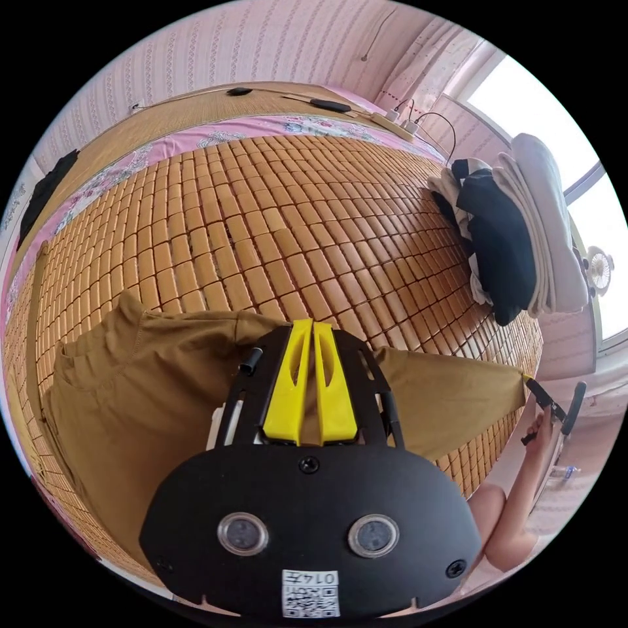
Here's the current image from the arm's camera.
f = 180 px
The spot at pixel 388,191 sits 306 mm from the camera.
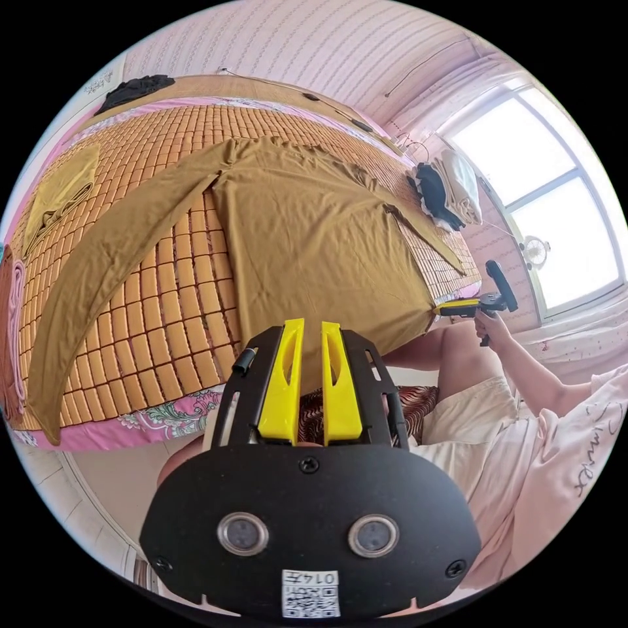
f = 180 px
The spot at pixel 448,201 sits 561 mm from the camera.
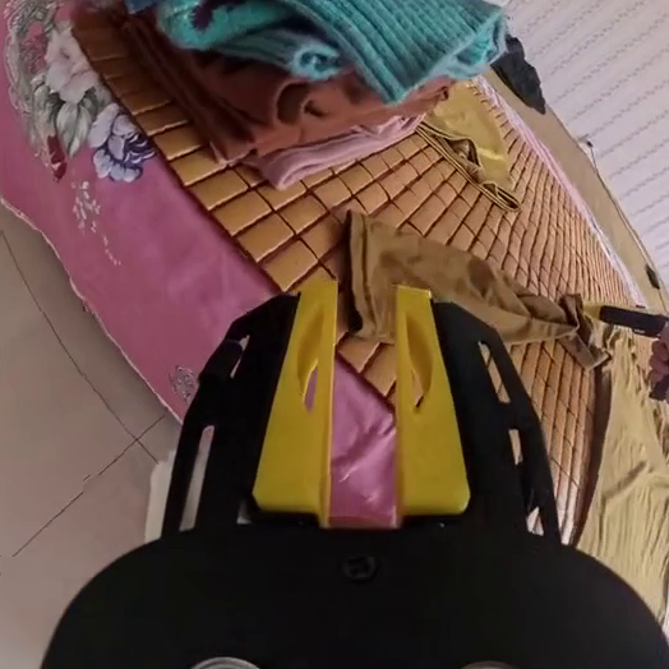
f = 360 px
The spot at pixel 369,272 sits 291 mm from the camera.
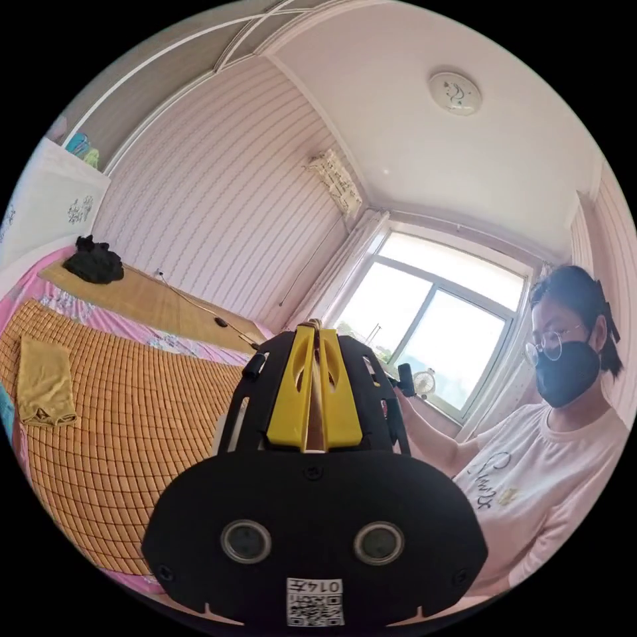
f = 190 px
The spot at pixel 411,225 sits 2502 mm from the camera.
